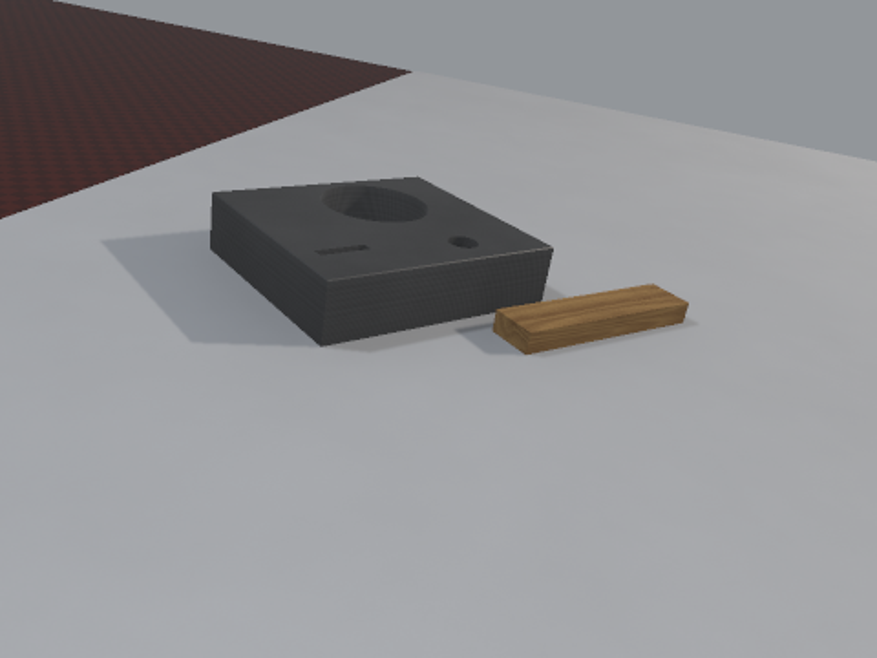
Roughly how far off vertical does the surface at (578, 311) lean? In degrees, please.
90°
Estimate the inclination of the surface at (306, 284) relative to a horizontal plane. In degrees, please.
90°
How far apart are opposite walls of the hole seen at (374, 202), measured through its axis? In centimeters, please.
4.9 cm
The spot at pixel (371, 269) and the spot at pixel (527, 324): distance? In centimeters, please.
6.5 cm
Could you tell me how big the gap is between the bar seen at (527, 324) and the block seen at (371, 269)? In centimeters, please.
1.3 cm
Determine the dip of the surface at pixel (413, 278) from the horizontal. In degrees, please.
89°
